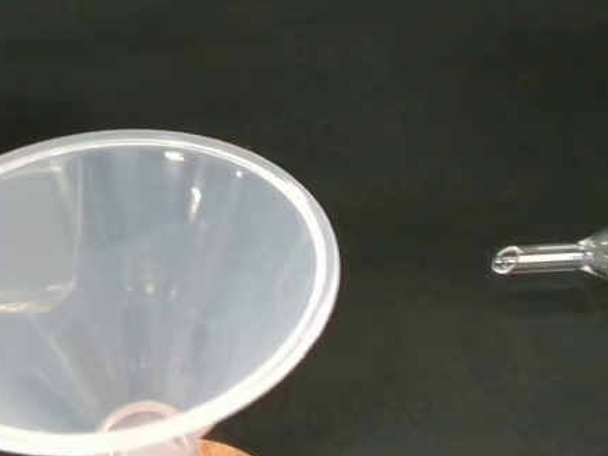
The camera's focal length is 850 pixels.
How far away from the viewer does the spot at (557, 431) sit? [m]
Its depth is about 0.319 m.
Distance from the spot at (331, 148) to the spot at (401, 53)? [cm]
About 9.7 cm.
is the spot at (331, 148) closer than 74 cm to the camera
Yes.
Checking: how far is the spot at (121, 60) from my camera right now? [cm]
About 48.3 cm.
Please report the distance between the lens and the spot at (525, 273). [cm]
Its depth is about 37.3 cm.
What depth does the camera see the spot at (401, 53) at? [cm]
Roughly 49.4 cm from the viewpoint.
